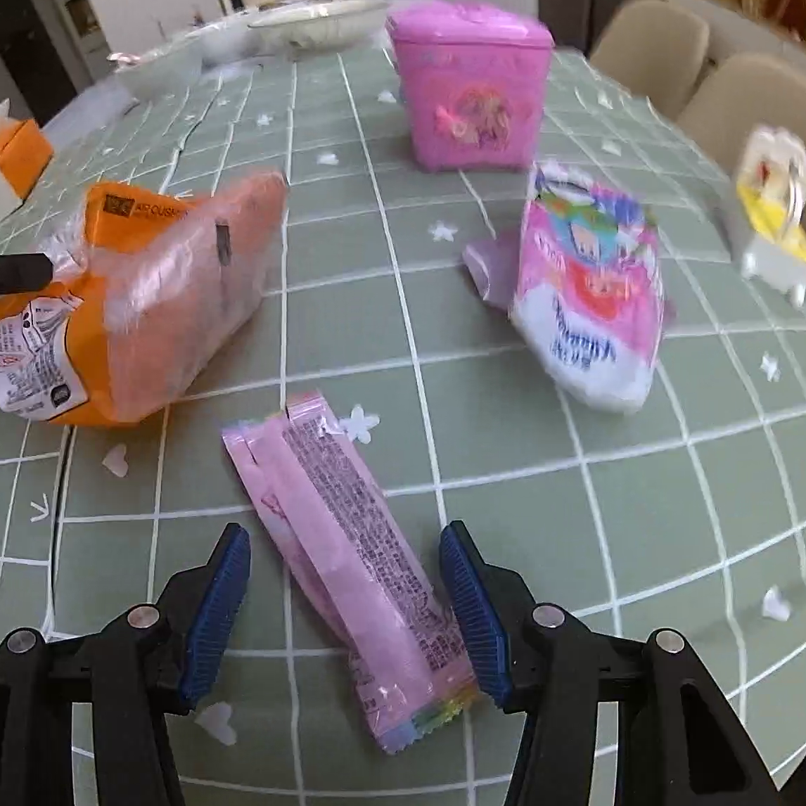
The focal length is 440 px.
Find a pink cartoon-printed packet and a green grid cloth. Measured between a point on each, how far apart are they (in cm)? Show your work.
Pink cartoon-printed packet: at (316, 499), depth ≈ 12.8 cm
Green grid cloth: at (567, 496), depth ≈ 12.6 cm
Offset across the image ≈ 8.0 cm
Depth offset = 12.8 - 12.6 = 0.2 cm
Distance = √(offset across the image² + depth offset²) = √(8.0² + 0.2²) = 8.0 cm
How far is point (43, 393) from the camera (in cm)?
12.3
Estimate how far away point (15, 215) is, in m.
0.328
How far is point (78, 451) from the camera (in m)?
0.166
